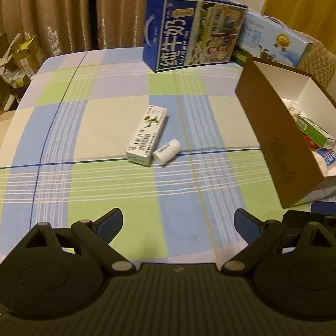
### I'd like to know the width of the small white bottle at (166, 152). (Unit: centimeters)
Close to 2.8 cm.

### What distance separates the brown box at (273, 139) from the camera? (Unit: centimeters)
Roughly 34.1 cm.

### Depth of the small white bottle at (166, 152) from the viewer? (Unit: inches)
I'd say 12.8 in.

